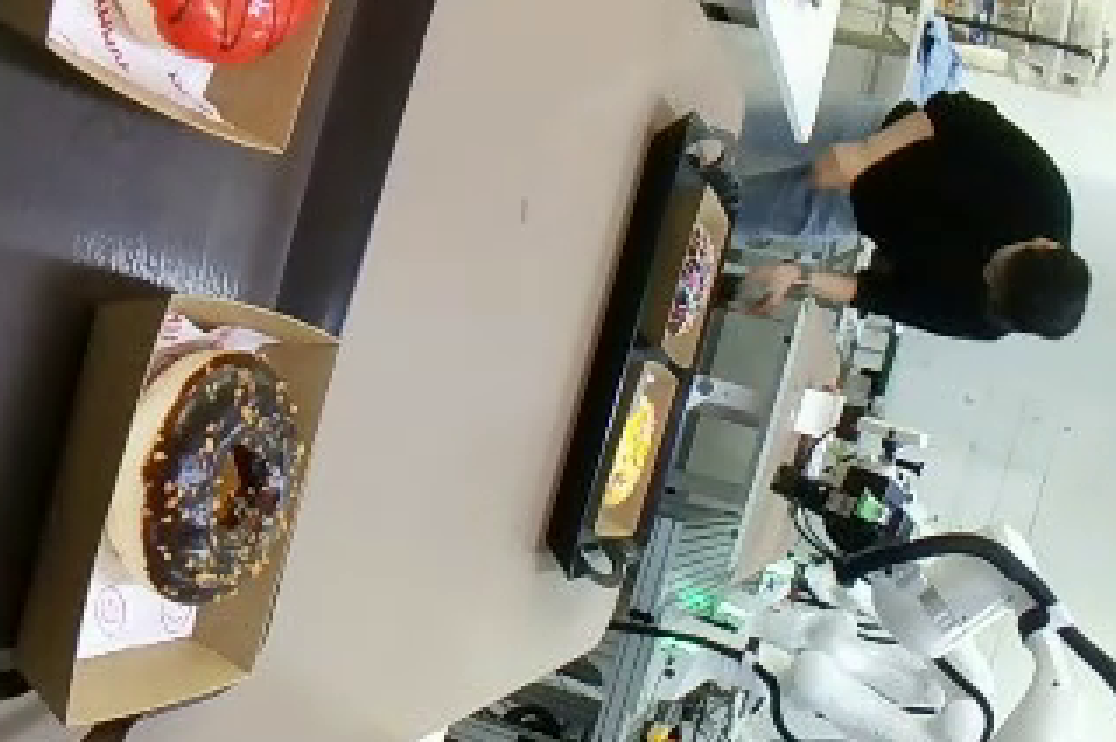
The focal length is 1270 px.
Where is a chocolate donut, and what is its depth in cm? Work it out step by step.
Pixel: (215, 449)
Opposite edges: (177, 600), (241, 356)
Size in the image = √((241 - 177)² + (600 - 356)²) = 252 px
True size ≈ 8.9 cm
Depth = focal length × true size / size in the image = 1270 × 8.9 / 252 = 44.9 cm
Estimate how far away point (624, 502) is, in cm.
106.1
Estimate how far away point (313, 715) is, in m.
0.66
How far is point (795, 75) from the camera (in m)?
1.58
